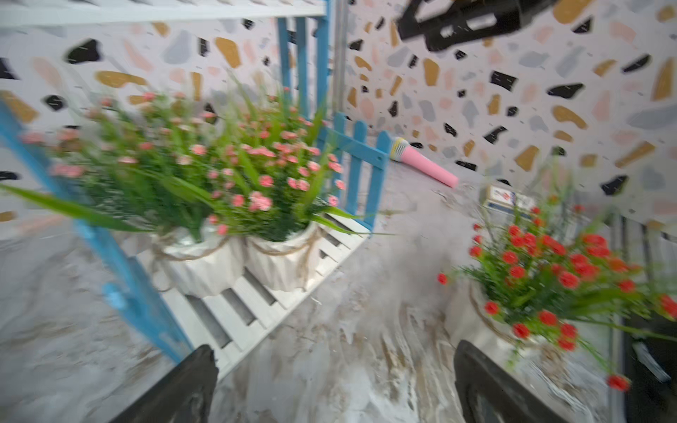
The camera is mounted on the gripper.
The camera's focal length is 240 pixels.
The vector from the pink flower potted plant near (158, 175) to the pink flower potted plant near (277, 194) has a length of 0.095 m.
